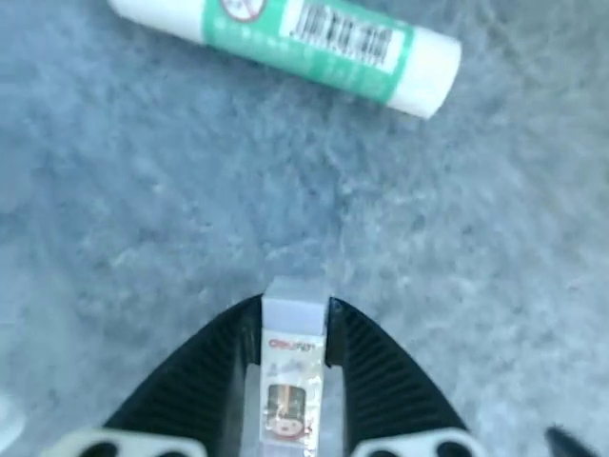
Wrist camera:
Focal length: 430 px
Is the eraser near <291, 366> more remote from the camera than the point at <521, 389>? no
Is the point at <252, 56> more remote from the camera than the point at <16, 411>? no
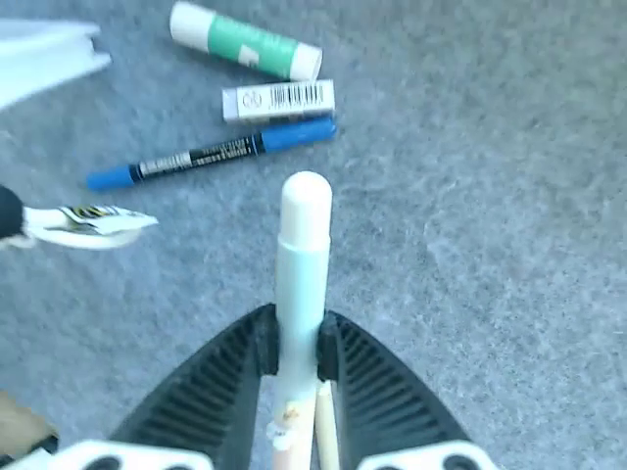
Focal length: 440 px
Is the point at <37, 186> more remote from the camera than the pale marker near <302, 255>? yes
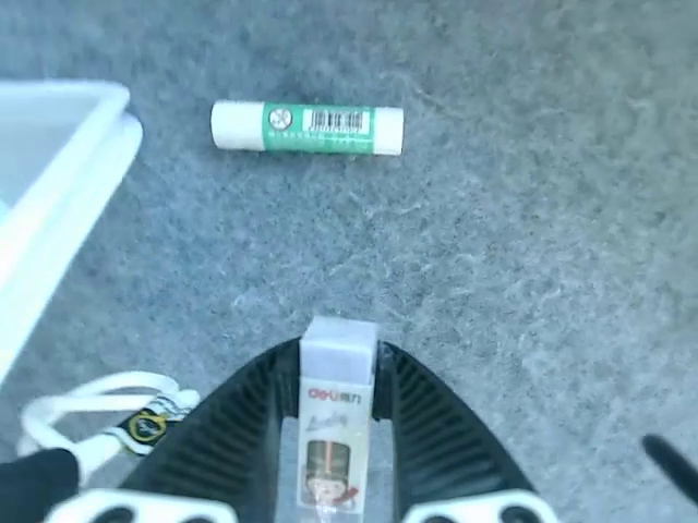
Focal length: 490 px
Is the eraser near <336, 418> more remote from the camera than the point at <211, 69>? no
